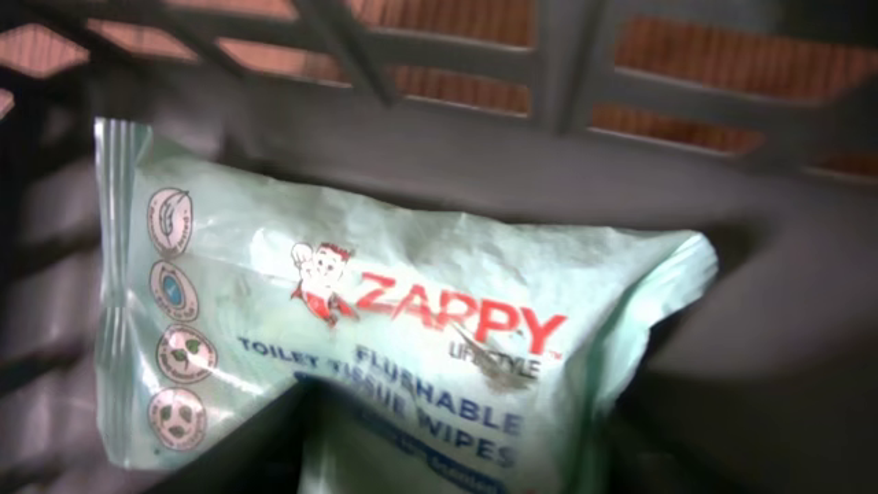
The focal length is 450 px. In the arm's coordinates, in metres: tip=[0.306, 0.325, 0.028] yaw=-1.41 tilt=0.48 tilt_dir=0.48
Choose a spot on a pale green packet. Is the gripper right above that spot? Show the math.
Pale green packet: pixel (471, 317)
Spot straight below the gripper: (437, 405)
Error right in the image ≈ 0.009 m
Error up in the image ≈ 0.023 m
Image right, in the arm's axes = (cos(yaw), sin(yaw)) = (cos(-1.41), sin(-1.41)) = (0.160, -0.987)
Image up, in the arm's axes = (-sin(yaw), cos(yaw)) = (0.987, 0.160)
Move = error right × image right + error up × image up = 0.009 × (0.160, -0.987) + 0.023 × (0.987, 0.160) = (0.024, -0.005) m
Goal = tip + move = (0.306, 0.325) + (0.024, -0.005) = (0.330, 0.320) m
Length of the move = √(0.024² + (-0.005)²) = 0.025 m
Lined up (within 0.02 m)? 0.025 ≥ 0.02, so no
